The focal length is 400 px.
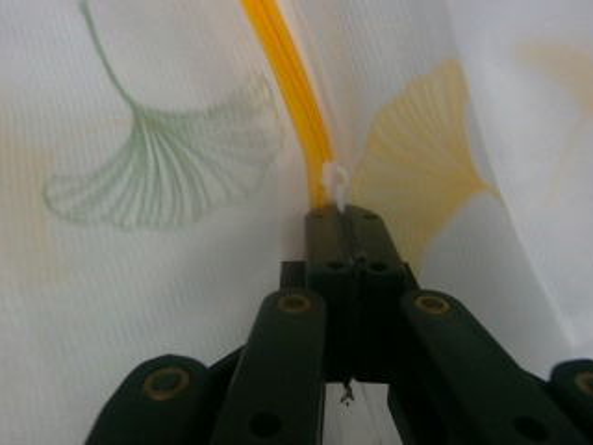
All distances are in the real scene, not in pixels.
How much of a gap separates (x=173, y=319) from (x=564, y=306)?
0.137m

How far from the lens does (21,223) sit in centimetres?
13.0

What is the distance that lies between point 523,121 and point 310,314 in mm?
118

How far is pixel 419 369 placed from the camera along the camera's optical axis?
6.5 centimetres

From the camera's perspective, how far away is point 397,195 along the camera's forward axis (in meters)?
0.129

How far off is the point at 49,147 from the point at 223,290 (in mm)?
74

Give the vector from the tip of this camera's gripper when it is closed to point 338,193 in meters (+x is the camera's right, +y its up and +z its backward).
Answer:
(0.004, 0.018, -0.015)

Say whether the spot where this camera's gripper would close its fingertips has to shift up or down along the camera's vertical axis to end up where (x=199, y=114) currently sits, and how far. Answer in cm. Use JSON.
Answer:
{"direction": "up", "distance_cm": 4.4}

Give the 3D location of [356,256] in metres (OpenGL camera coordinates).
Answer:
(0.013, -0.007, -0.086)

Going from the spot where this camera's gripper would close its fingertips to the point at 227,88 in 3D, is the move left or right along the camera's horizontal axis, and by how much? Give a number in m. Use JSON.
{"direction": "left", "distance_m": 0.032}

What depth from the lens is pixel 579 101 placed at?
0.137 meters

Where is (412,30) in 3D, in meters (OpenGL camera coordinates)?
(0.036, 0.060, -0.125)

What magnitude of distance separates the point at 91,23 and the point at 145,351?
0.340 ft

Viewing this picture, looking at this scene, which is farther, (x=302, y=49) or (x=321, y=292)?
(x=302, y=49)

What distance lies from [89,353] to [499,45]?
164 mm

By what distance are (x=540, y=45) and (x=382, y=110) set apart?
6.3 cm

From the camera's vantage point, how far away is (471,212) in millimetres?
129

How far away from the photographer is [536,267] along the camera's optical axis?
0.145 m

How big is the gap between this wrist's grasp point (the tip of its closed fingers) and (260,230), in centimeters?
2.4

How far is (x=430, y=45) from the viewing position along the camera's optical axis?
129 millimetres

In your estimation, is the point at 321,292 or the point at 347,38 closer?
the point at 321,292

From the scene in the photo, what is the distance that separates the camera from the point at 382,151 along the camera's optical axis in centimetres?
12.8

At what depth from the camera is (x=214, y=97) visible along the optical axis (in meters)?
0.132

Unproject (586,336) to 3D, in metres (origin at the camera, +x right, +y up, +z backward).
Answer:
(0.106, -0.042, -0.145)
